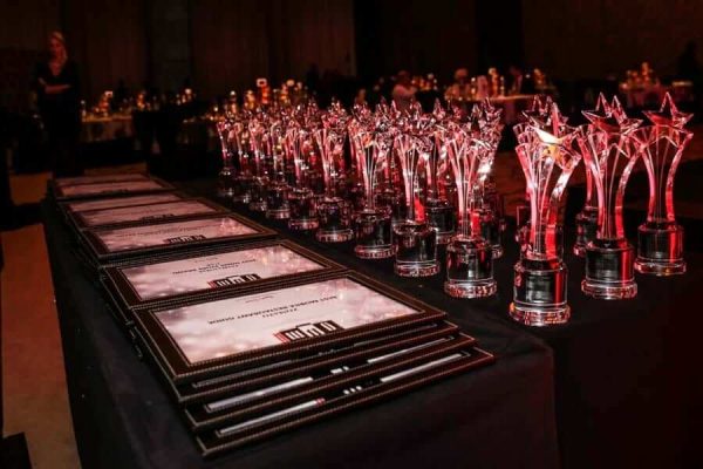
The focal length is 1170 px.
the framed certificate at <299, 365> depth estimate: 125 cm
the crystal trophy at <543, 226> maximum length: 28 cm
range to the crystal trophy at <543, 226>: 147 cm
